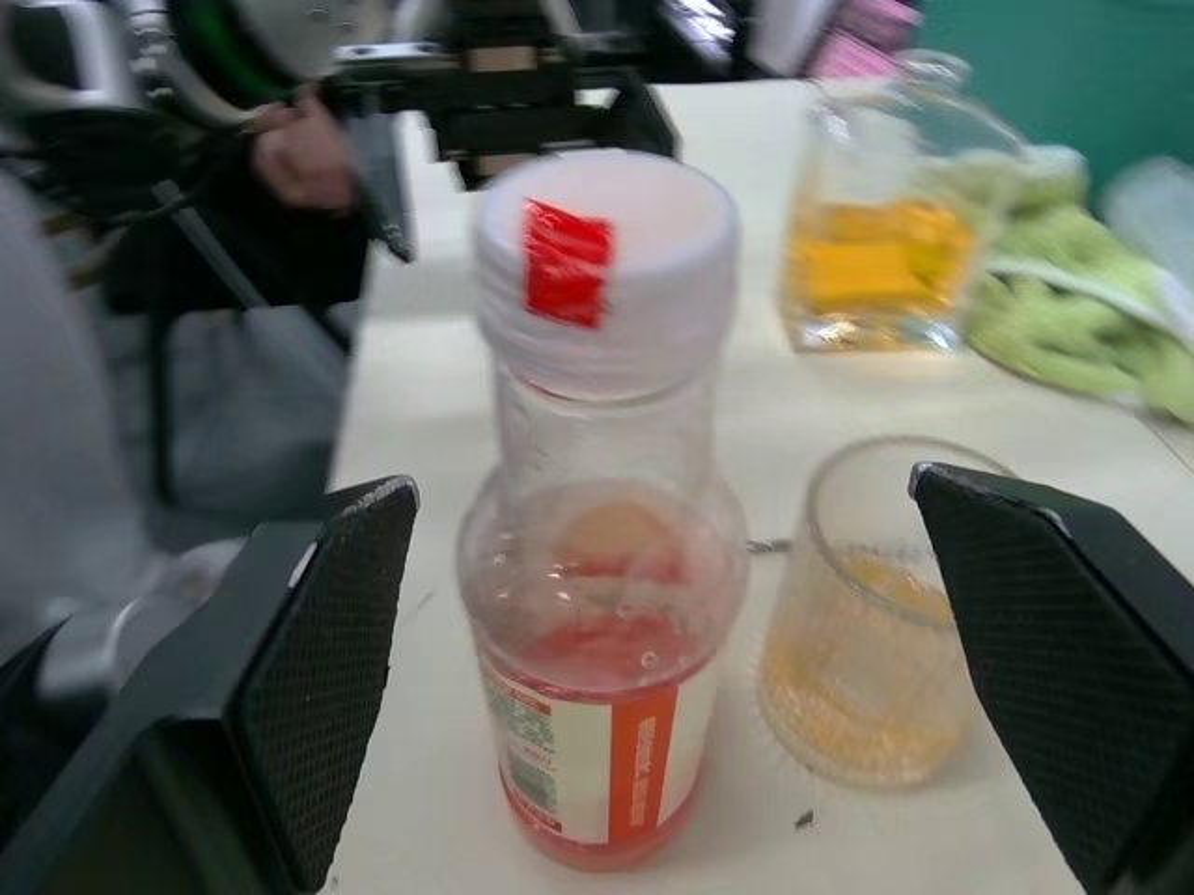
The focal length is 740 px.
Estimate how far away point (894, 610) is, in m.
0.175
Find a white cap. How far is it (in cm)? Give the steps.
Location: (668, 297)
Edges: (476, 274), (735, 274)
Size in the image = 735 - 476 = 259 px
Actual size ~ 3.5 cm
Depth = focal length * actual size / size in the image = 740 * 3.5 / 259 = 10.0 cm
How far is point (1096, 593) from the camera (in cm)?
6.6
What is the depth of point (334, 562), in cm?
7.3
